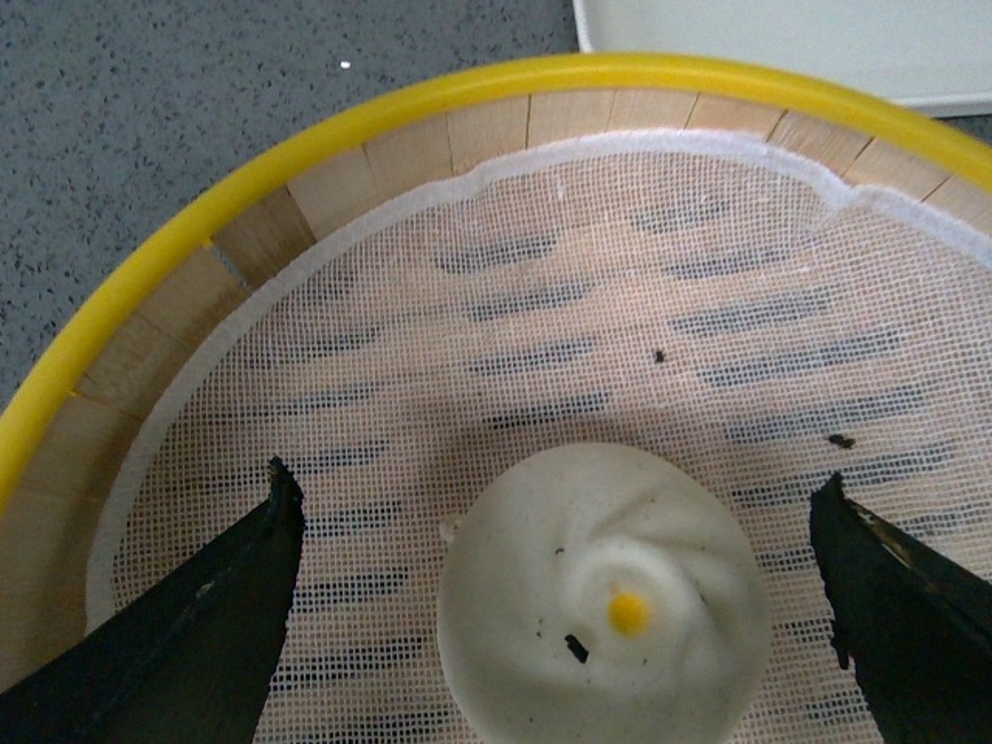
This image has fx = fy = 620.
**How much left-right adjustment before the fingers are lined up with the yellow-rimmed wooden steamer basket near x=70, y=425? Give it in centimetres. Spell it out.**
left by eight centimetres

**distance from camera to the yellow-rimmed wooden steamer basket? Give it in centimetres. Spell it out.**
eleven centimetres

**In the end effector frame, what up/down move lines me up with the yellow-rimmed wooden steamer basket? Give it in centimetres. Spell it out.**
up by one centimetre

